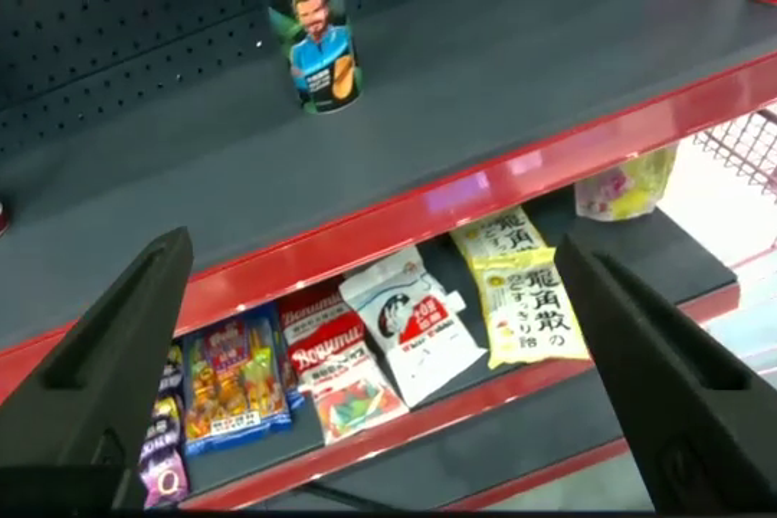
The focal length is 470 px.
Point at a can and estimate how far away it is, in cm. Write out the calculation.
Position in the image: (308, 22)
Opposite edges: (287, 59), (352, 43)
Span in the image = √((352 − 287)² + (59 − 43)²) = 67 px
Physical span ≈ 5.7 cm
Depth = focal length × physical span / span in the image = 470 × 5.7 / 67 = 40.0 cm
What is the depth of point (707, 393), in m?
0.08
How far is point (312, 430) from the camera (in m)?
0.67
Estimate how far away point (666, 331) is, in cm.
9.3
